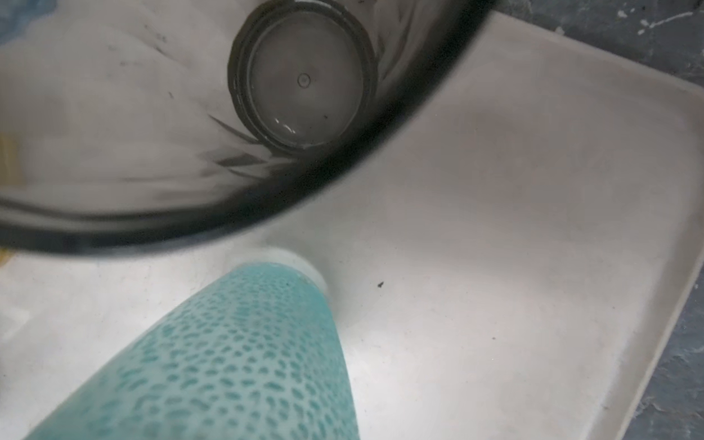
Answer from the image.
How far does the camera sit from the point at column 619, row 323? Answer in millimetres. Roughly is fine.
174 millimetres

How far does the camera sit from the point at column 349, row 319? Answer in millimetres. Roughly is fine.
179 millimetres

How far does the camera sit from the point at column 451, row 209? Answer in millimetres. Roughly is fine.
172 millimetres

How far does the camera sit from the point at column 445, row 169? Answer in millimetres. Roughly is fine.
170 millimetres

How far does the camera sit from the point at column 595, row 22? Answer in millimetres. Roughly is fine.
164 millimetres

How far does the camera sit from the point at column 350, row 58? Answer in millimetres. Roughly is fine.
166 millimetres

